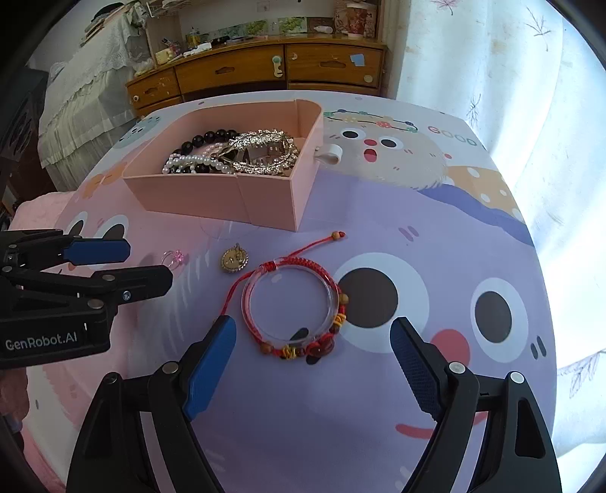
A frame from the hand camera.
> Of two statements, 'the pink box at (212, 197) is left of the centre' and 'the pink box at (212, 197) is right of the centre', which is true, the first or the second?
A: the first
B: the second
A
> If the camera pans right, will the pink box at (212, 197) drift toward the middle of the frame?
A: no
B: yes
A
